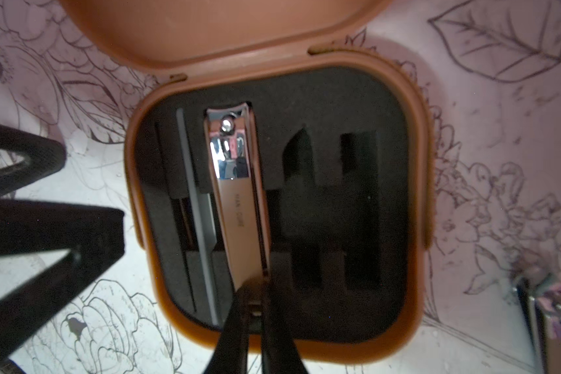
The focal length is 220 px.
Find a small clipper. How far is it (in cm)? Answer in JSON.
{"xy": [228, 124], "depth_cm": 8.1}
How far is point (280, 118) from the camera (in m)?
0.078
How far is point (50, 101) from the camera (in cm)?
11.5
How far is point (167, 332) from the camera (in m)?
0.126
